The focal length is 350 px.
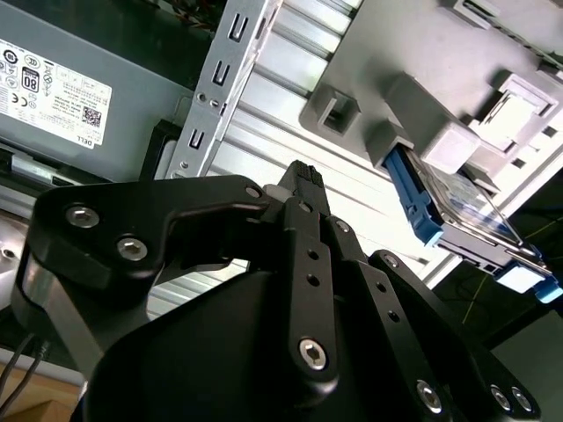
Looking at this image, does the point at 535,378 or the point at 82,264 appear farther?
the point at 535,378

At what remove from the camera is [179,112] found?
193 mm

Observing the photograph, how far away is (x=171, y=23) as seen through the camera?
29.4 cm

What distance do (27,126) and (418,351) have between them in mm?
233

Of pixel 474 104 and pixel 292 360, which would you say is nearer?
pixel 292 360

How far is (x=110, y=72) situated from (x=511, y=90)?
329 millimetres

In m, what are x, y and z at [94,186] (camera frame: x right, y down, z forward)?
(-0.044, -0.005, 0.082)

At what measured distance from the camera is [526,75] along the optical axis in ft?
1.025

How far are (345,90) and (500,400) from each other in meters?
0.300

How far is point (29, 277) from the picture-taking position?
0.076 meters

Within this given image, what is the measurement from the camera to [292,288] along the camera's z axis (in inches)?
3.07

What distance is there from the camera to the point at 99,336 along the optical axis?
0.065 metres

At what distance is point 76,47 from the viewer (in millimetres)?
177

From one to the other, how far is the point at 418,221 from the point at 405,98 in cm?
11.7

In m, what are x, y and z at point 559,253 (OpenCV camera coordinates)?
(1.172, 0.186, 1.446)

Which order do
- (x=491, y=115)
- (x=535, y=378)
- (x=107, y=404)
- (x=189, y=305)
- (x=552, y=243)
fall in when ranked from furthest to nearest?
(x=535, y=378) → (x=552, y=243) → (x=491, y=115) → (x=189, y=305) → (x=107, y=404)

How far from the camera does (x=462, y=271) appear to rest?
1.506 m

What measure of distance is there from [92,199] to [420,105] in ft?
0.802

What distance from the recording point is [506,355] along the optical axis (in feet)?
5.605

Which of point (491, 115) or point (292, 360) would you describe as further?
point (491, 115)

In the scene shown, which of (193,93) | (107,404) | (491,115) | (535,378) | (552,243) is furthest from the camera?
(535,378)

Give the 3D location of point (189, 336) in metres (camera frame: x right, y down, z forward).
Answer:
(-0.017, 0.024, 0.065)

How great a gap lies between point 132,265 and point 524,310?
2003 mm
